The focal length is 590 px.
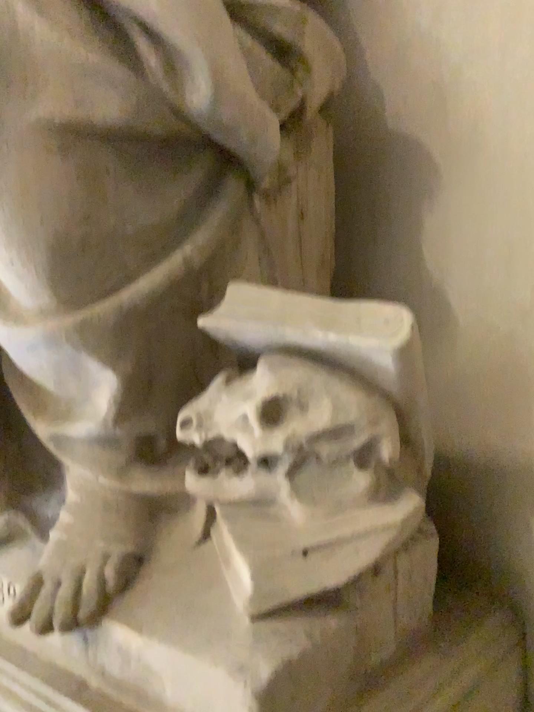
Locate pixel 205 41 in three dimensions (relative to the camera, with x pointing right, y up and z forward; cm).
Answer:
(-12, 59, 112)

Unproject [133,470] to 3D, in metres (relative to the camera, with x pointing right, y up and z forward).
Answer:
(-0.28, -0.24, 1.22)

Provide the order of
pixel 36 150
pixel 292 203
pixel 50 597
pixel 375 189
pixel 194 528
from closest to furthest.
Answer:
pixel 36 150
pixel 50 597
pixel 194 528
pixel 292 203
pixel 375 189

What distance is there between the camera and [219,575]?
1.06 meters

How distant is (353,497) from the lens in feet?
3.36

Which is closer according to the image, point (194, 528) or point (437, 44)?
point (194, 528)

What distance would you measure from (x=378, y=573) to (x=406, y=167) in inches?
45.2

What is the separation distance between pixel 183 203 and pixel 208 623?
0.79 m

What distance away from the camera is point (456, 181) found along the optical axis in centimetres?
156

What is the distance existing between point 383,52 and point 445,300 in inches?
31.8

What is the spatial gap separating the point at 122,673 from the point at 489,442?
98cm

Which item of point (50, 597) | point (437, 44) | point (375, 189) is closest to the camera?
point (50, 597)

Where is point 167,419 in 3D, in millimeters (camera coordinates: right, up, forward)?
(-214, -139, 1252)

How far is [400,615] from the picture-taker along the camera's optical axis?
117 cm

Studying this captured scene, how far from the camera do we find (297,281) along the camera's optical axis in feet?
4.99

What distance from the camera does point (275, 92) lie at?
1.32 meters

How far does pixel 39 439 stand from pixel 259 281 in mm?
626

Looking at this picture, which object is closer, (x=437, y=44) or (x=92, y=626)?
(x=92, y=626)

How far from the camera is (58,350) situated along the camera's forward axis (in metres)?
1.08

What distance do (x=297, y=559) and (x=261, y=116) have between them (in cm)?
86

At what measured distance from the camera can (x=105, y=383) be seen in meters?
1.13

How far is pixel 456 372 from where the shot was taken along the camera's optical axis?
1567mm
